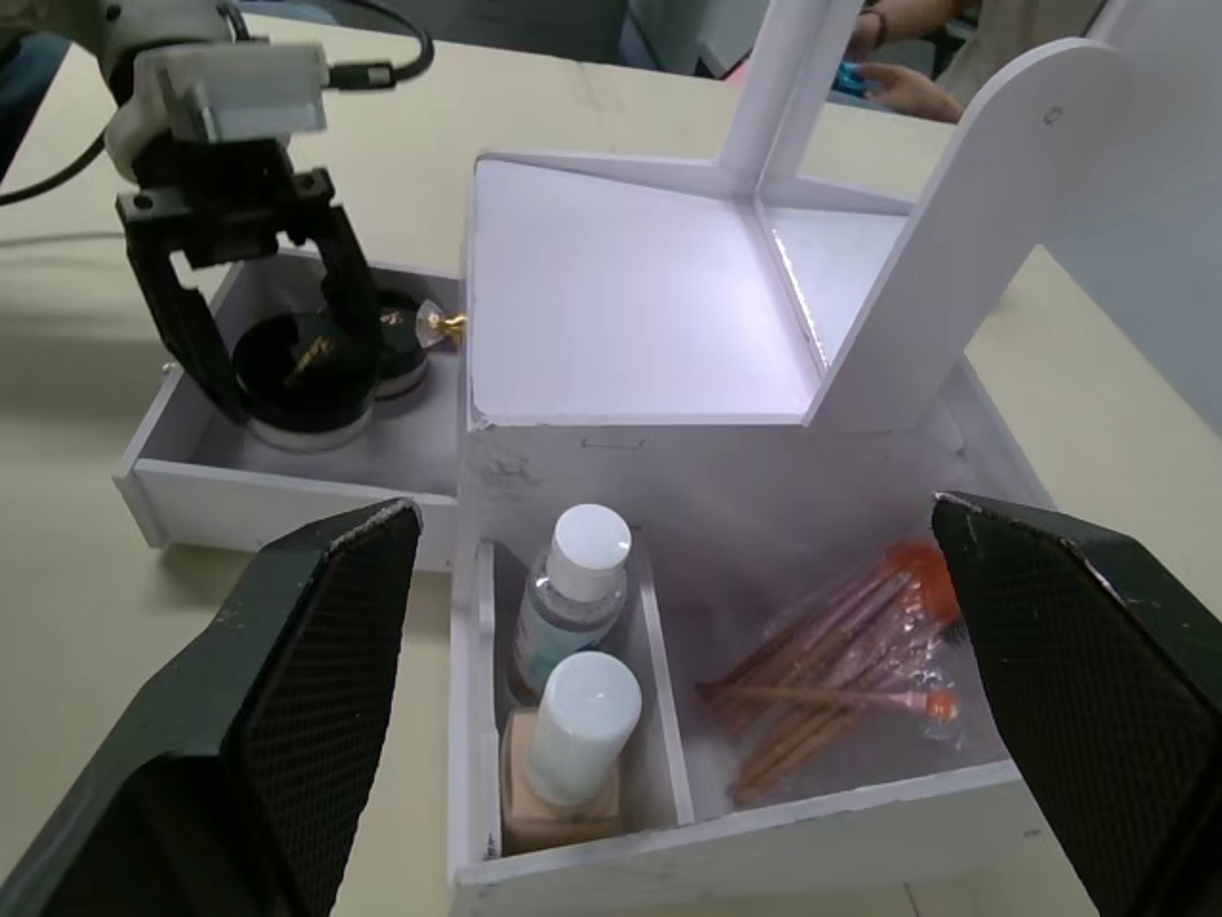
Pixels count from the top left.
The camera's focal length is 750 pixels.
Distance from the black round compact at pixel (308, 381) to the drawer at pixel (197, 478) in millimetres? Just the number. -> 63
Give me the width of the black round compact at pixel (308, 381), please. Give it in millimetres. Just the number. -> 55
Which one is farther, camera-wise: the black round compact at pixel (308, 381) or the drawer at pixel (197, 478)? -> black round compact
